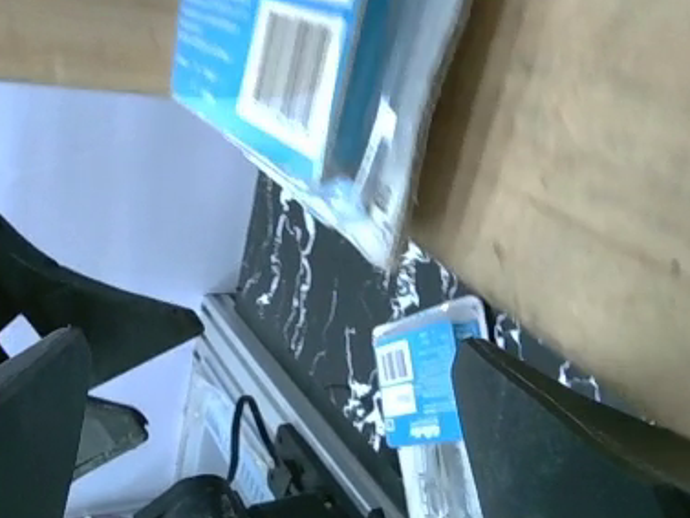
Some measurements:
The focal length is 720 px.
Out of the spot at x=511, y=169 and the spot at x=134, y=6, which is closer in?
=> The spot at x=511, y=169
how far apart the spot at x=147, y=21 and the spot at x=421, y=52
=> 10.5 cm
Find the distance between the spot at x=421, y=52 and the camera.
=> 12.1 cm
